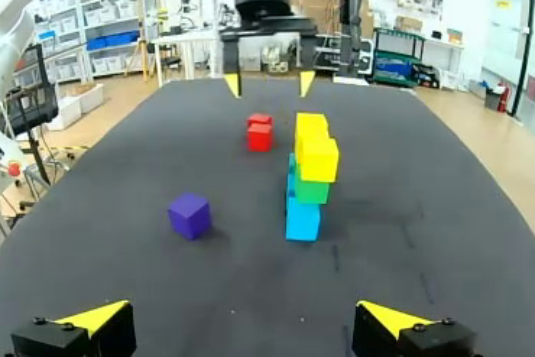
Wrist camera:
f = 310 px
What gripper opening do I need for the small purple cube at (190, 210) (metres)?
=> 0.040 m
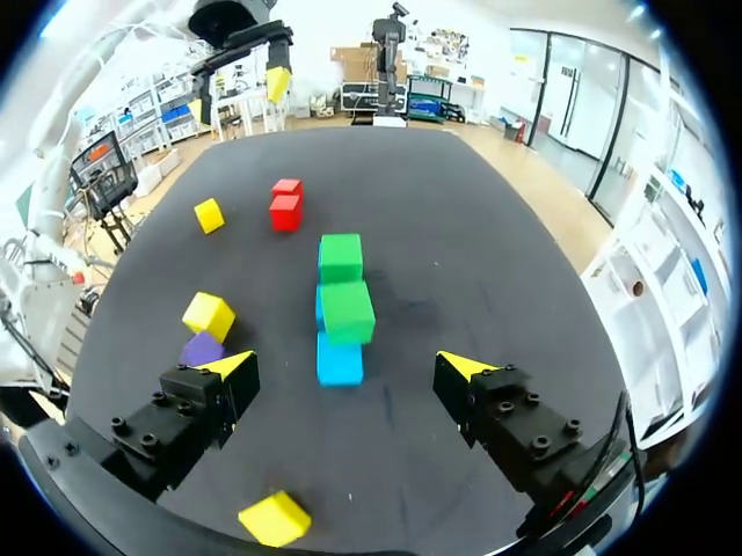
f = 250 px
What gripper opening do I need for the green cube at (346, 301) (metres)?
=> 0.029 m
